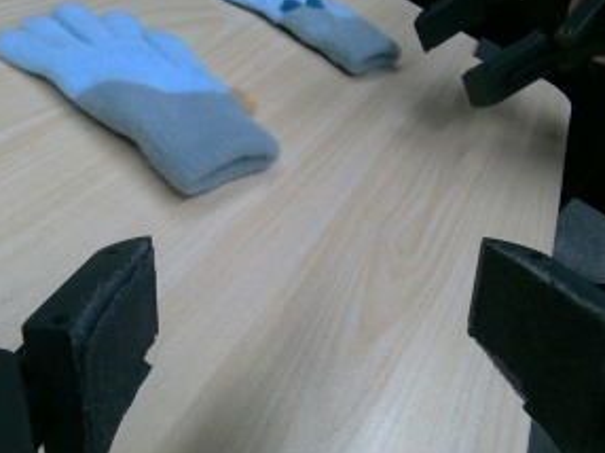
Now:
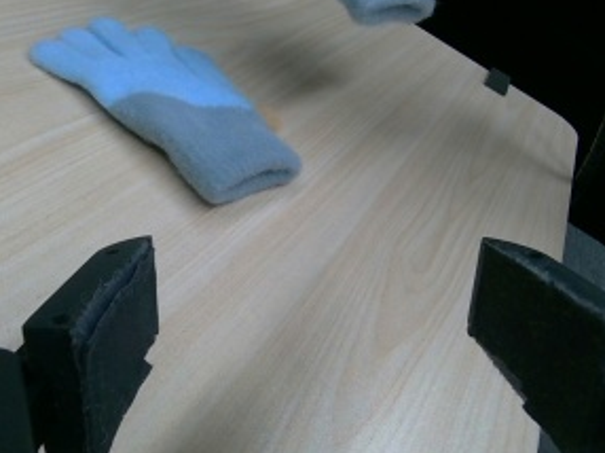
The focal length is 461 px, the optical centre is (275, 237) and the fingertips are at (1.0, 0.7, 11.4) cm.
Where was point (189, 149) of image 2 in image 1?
[159, 138]
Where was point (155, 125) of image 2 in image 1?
[123, 115]
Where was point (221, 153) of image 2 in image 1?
[193, 141]
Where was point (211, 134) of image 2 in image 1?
[184, 121]
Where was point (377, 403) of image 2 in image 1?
[362, 393]
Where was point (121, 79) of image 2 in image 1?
[88, 68]
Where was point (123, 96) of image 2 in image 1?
[90, 86]
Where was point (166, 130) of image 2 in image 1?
[134, 119]
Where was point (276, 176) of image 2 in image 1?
[253, 163]
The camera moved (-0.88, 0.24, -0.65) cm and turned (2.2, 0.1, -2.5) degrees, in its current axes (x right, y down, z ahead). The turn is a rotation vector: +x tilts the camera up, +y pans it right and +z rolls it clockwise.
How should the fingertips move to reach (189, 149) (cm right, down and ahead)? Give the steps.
Same point in image 1: (159, 138)
Lens distortion: small
Corrected for the turn = (159, 138) rotated by (-2.2, -0.1, 2.5) degrees = (163, 151)
Shift in x = 163 - 189 = -26 px
Pixels from centre = 163 - 275 = -112 px
Depth = (focal length * move right - pixels from centre * move ahead) / shift = (461 * (-0.88) - (-112) * (-0.65)) / (-26) = (-405.68 - 72.8) / (-26) = -478.48 / (-26) = 18.4 cm
Right of the camera = (x - centre x) * depth / focal length = (189 - 275) * 18.4 / 461 = -3.4 cm
Down from the camera = (y - centre y) * depth / focal length = (149 - 237) * 18.4 / 461 = -3.5 cm
Offset = (right, down, depth) - fingertips = (-3.4, -3.5, 18.4) - (1.0, 0.7, 11.4) = (-4.4, -4.2, 7.0) cm
Between the fingers? no
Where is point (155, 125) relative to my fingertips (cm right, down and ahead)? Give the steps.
Same point in image 1: (123, 115)
Lens distortion: small
Corrected for the turn = (123, 115) rotated by (-2.2, -0.1, 2.5) degrees = (129, 127)
Shift in x = 129 - 155 = -26 px
Pixels from centre = 129 - 275 = -146 px
Depth = (focal length * move right - pixels from centre * move ahead) / shift = (461 * (-0.88) - (-146) * (-0.65)) / (-26) = (-405.68 - 94.9) / (-26) = -500.58 / (-26) = 19.3 cm
Right of the camera = (x - centre x) * depth / focal length = (155 - 275) * 19.3 / 461 = -5.0 cm
Down from the camera = (y - centre y) * depth / focal length = (125 - 237) * 19.3 / 461 = -4.7 cm
Offset = (right, down, depth) - fingertips = (-5.0, -4.7, 19.3) - (1.0, 0.7, 11.4) = (-6.0, -5.4, 7.9) cm
Between the fingers? no
